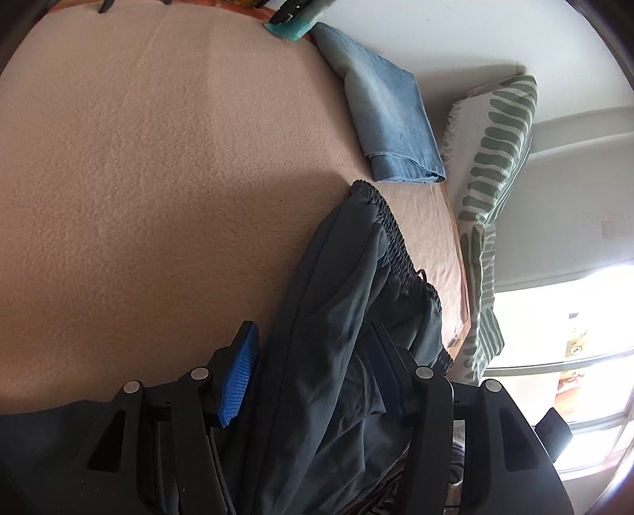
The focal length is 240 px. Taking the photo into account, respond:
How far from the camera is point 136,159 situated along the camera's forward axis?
0.315ft

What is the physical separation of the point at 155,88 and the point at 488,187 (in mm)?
682

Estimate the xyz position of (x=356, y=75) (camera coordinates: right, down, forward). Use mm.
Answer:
(49, -213, 212)

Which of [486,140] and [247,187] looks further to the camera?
[486,140]

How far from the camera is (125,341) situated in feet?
0.276

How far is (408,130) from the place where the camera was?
11.08 inches

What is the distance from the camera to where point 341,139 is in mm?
216

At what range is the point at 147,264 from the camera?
0.099m

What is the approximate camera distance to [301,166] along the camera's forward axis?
0.572ft

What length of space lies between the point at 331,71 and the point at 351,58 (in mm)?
32

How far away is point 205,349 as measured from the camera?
11.1 centimetres

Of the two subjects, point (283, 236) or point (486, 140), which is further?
point (486, 140)

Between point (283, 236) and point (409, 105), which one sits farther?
point (409, 105)

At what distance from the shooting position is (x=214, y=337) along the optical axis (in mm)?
116

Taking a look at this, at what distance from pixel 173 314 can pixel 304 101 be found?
0.665 feet

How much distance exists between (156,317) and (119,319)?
2.0cm

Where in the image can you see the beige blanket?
(138, 158)

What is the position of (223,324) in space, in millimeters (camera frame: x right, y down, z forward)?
(-47, 32, 120)
